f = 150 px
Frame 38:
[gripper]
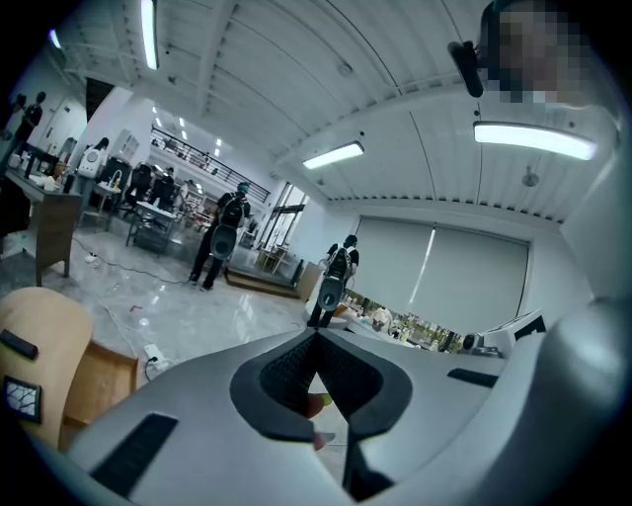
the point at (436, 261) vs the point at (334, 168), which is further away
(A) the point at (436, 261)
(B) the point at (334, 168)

(B) the point at (334, 168)

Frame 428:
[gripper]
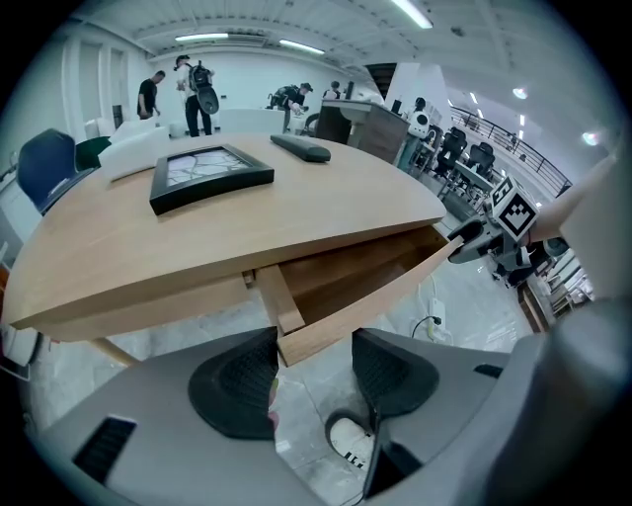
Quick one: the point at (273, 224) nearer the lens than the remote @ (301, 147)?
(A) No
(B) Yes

(B) Yes

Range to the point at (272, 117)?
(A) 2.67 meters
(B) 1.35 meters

(B) 1.35 meters

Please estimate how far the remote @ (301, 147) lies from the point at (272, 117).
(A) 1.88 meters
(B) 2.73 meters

(A) 1.88 meters

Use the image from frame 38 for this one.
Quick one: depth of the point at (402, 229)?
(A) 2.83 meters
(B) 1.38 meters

(A) 2.83 meters

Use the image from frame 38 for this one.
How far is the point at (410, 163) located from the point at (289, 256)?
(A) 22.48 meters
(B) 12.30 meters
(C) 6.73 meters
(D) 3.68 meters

(D) 3.68 meters

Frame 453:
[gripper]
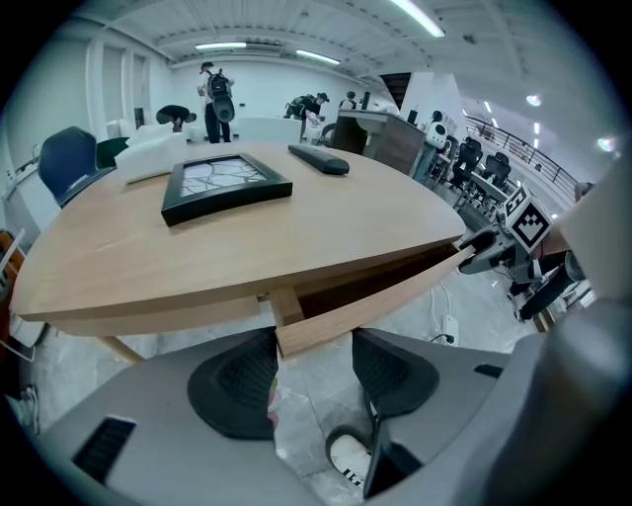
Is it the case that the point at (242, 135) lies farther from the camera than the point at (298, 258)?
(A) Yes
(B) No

(A) Yes

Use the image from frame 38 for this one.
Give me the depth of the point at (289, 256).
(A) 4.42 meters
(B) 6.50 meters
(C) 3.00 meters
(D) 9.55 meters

(A) 4.42 meters

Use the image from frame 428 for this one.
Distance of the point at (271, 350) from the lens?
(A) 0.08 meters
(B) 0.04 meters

(A) 0.08 meters

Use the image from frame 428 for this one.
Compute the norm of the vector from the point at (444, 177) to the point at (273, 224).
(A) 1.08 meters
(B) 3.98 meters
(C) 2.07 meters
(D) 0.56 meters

(B) 3.98 meters

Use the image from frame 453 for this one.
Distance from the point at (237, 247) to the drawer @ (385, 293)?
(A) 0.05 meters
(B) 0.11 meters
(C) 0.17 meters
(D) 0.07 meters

(B) 0.11 meters

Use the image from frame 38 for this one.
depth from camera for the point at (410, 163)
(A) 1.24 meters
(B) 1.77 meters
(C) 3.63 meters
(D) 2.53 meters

(B) 1.77 meters

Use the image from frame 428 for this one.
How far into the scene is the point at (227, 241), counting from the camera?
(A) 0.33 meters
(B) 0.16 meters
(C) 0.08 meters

(C) 0.08 meters

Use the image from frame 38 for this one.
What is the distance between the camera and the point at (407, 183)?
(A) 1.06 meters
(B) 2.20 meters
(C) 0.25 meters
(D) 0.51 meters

(B) 2.20 meters

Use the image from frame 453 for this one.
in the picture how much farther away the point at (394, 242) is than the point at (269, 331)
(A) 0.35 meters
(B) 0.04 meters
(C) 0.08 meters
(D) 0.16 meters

(B) 0.04 meters

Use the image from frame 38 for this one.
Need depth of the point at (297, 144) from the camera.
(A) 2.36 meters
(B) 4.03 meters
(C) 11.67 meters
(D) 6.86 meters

(A) 2.36 meters

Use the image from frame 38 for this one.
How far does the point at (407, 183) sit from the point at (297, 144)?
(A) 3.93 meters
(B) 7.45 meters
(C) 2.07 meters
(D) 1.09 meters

(C) 2.07 meters

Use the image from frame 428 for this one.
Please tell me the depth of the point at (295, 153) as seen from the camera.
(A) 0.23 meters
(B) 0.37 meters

(A) 0.23 meters

